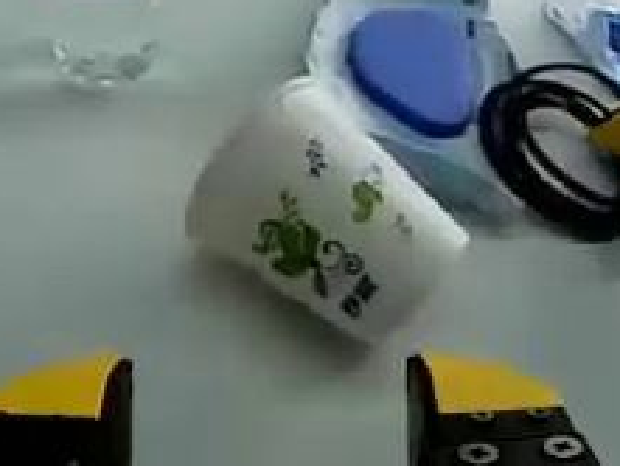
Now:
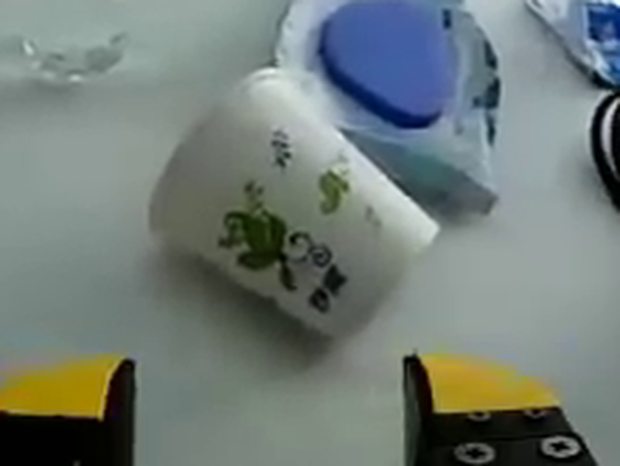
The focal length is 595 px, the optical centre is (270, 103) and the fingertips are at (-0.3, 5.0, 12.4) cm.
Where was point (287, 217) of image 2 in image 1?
[321, 225]
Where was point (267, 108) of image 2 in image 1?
[302, 116]
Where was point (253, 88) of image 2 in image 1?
[288, 96]
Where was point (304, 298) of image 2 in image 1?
[337, 305]
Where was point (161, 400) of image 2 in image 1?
[179, 402]
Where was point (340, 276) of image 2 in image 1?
[372, 284]
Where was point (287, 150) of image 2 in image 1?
[321, 159]
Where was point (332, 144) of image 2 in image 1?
[366, 153]
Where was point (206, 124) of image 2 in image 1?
[241, 132]
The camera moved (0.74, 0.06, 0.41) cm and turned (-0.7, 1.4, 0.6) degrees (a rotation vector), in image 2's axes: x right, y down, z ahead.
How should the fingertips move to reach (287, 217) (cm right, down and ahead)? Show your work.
In image 1: (321, 225)
Lens distortion: too large to triangulate
Depth by eye ≈ 17.7 cm
Right of the camera = (x - centre x) · depth / focal length = (287 - 270) · 17.7 / 595 = 0.5 cm
Down from the camera = (y - centre y) · depth / focal length = (217 - 103) · 17.7 / 595 = 3.4 cm
From the fingertips = (right, down, depth) - fingertips = (0.5, 3.4, 17.7) - (-0.3, 5.0, 12.4) = (0.8, -1.6, 5.3) cm
Between the fingers? no
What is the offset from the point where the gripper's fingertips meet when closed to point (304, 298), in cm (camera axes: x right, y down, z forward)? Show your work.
In image 1: (337, 305)
Lens distortion: too large to triangulate
Depth by eye ≈ 17.7 cm
Right of the camera ≈ 1.0 cm
Down from the camera ≈ 6.1 cm
From the fingertips = (right, down, depth) - fingertips = (1.0, 6.1, 17.7) - (-0.3, 5.0, 12.4) = (1.3, 1.1, 5.3) cm
Between the fingers? no
